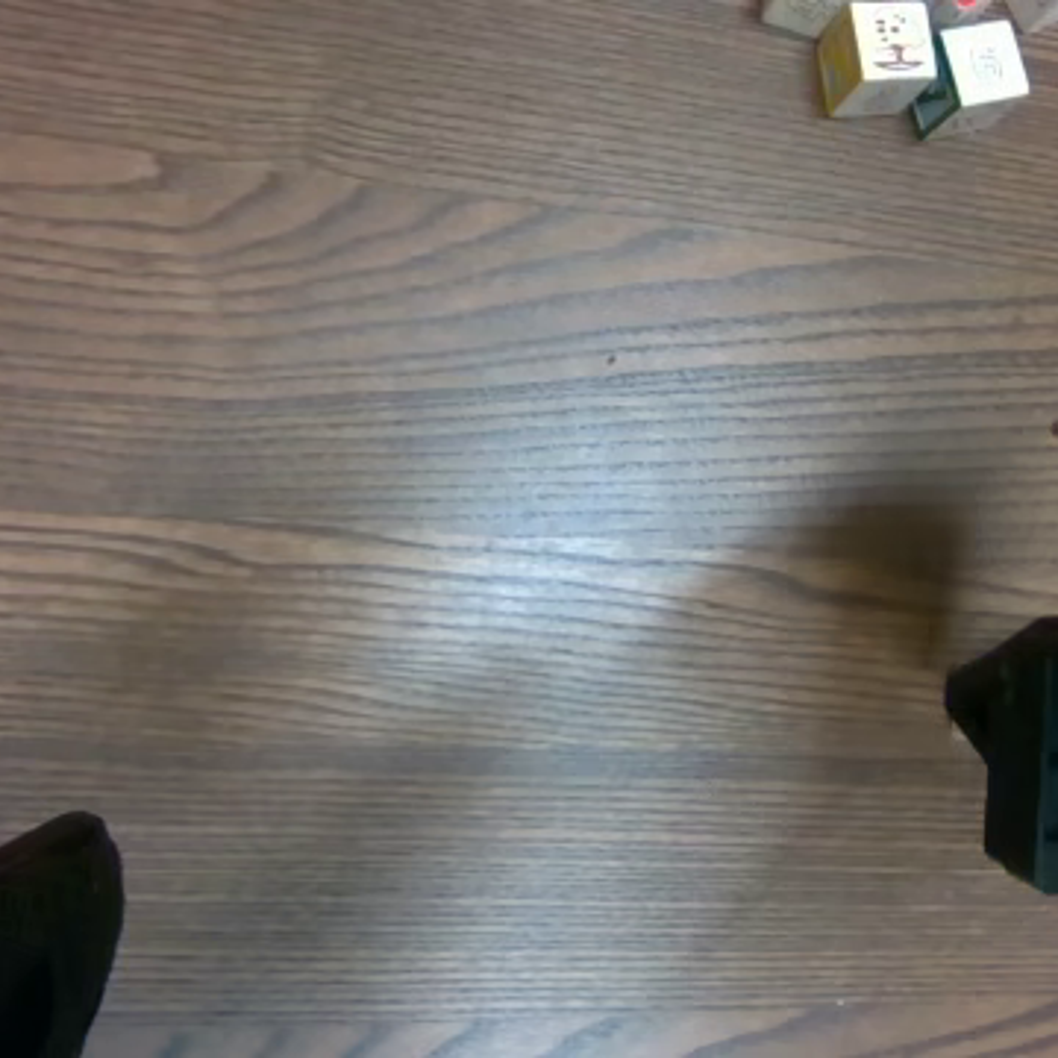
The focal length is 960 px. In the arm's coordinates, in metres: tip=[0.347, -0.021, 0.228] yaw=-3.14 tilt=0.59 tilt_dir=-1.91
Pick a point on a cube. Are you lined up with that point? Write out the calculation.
Cube: at (856, 89)
Where the gripper would land: (447, 691)
Offset right in the image ≈ 0.140 m
Offset up in the image ≈ 0.220 m
Image right, in the arm's axes = (cos(yaw), sin(yaw)) = (cos(-3.14), sin(-3.14)) = (-1.000, -0.002)
Image up, in the arm's axes = (-sin(yaw), cos(yaw)) = (0.002, -1.000)
Move = offset right · image right + offset up · image up = 0.140 · (-1.000, -0.002) + 0.220 · (0.002, -1.000) = (-0.140, -0.220) m
Goal = tip + move = (0.347, -0.021) + (-0.140, -0.220) = (0.207, -0.241) m
Length of the move = √((-0.140)² + (-0.220)²) = 0.261 m
Lined up (within 0.02 m)? 0.261 ≥ 0.02, so no
